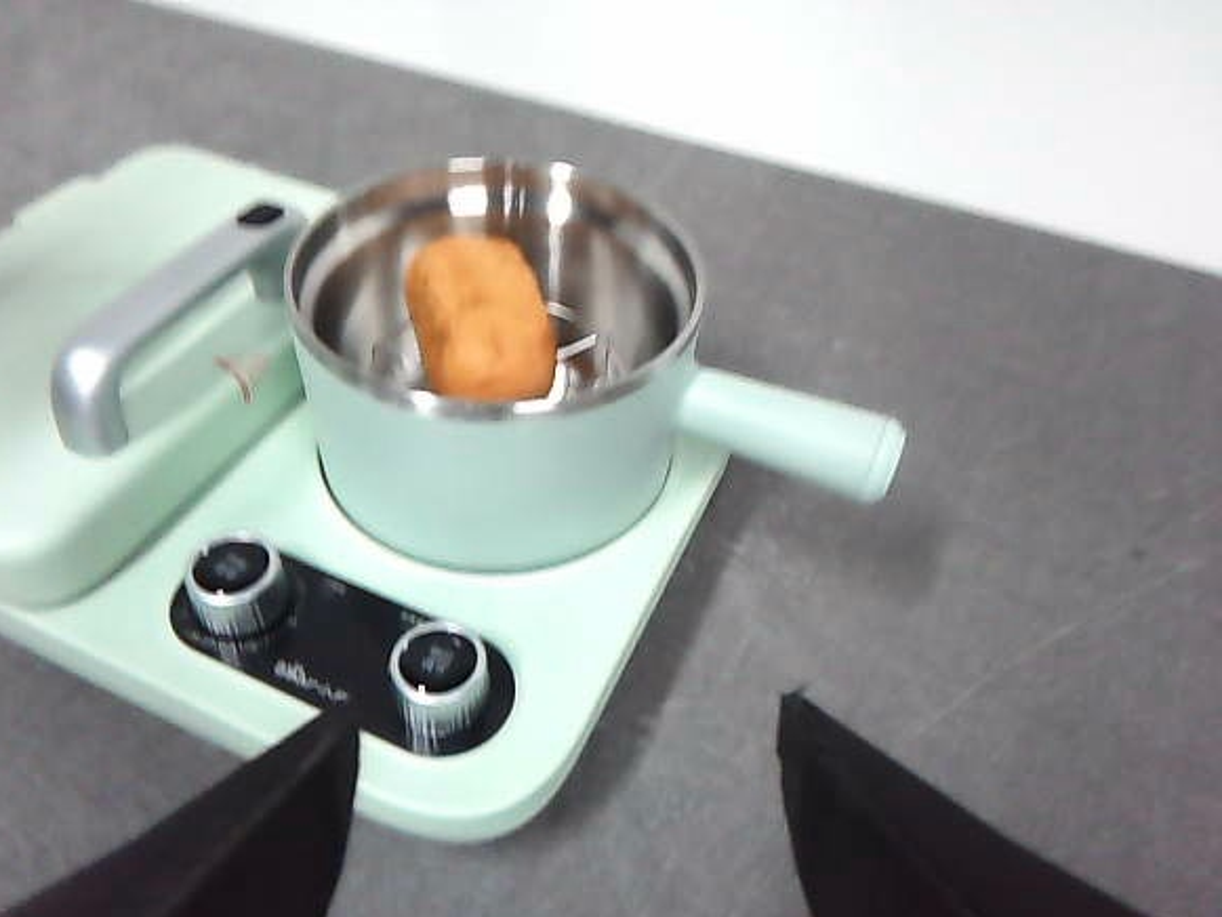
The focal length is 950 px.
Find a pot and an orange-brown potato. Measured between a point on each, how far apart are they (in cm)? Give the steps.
Pot: at (472, 484), depth ≈ 34.1 cm
Orange-brown potato: at (472, 293), depth ≈ 36.0 cm
Gap across the image ≈ 7.3 cm
Depth gap = 36.0 − 34.1 = 1.9 cm
Distance = √(gap across the image² + depth gap²) = √(7.3² + 1.9²) = 7.5 cm
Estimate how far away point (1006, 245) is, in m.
0.673
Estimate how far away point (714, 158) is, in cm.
74.0
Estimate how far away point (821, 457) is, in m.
0.346
